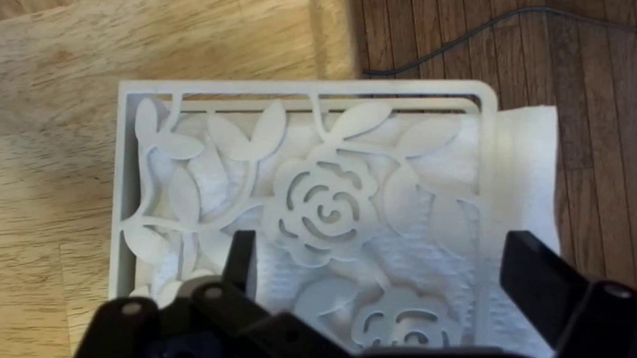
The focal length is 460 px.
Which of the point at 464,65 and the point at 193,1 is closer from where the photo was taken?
the point at 193,1

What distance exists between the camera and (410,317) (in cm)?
18.5

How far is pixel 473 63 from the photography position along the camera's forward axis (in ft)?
3.725

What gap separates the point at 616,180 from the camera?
3.566 feet

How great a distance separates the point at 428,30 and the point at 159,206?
108.1 centimetres

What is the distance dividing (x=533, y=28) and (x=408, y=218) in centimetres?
110.3

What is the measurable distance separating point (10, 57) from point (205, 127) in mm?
149

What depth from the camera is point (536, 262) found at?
140 millimetres

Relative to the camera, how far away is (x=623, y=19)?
1.086 m

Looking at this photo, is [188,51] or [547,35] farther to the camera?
[547,35]

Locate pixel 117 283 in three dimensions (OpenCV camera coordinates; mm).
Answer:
(-88, 46, 195)

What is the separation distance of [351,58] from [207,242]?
114mm

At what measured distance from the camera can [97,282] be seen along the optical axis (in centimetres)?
24.5

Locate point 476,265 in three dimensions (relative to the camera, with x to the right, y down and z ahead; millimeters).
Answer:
(63, 35, 185)

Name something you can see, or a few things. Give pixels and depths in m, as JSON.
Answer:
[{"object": "floor", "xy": [629, 214], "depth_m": 1.082}]

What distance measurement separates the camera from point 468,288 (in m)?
0.185

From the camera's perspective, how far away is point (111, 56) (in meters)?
0.245

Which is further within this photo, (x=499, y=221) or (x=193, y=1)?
(x=193, y=1)
